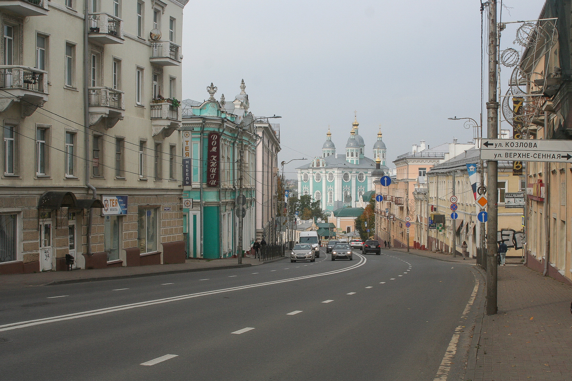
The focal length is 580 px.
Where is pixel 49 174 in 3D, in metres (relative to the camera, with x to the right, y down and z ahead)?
(-8.66, -0.57, 21.27)

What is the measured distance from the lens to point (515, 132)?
24766 millimetres

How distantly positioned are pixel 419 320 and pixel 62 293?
9.07 metres

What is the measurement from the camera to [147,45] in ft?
93.3

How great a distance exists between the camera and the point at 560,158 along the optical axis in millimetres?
10594

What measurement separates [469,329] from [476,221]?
3541 cm

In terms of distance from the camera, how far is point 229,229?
41.4 metres

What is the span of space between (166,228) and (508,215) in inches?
1119

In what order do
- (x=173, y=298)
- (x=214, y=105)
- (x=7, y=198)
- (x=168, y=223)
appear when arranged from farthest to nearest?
(x=214, y=105)
(x=168, y=223)
(x=7, y=198)
(x=173, y=298)

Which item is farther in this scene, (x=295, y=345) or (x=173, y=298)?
(x=173, y=298)

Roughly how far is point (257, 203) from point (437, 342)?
47748mm

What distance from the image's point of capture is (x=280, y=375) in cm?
709

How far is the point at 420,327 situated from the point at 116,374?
19.8 ft

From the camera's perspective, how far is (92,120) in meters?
23.5

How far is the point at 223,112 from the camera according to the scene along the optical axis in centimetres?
3950

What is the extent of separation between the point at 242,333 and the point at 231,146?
33467mm

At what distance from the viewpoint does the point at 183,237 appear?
35.1 m

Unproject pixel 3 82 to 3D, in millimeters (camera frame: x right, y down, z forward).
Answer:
(-9158, -3491, 18828)

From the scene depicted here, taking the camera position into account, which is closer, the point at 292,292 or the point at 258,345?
the point at 258,345

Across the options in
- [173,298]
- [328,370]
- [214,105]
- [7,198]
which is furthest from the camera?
[214,105]

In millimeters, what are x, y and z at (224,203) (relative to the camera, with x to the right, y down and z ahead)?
(-4145, 850, 39312)

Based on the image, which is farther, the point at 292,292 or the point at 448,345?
the point at 292,292

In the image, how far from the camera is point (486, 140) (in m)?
11.4
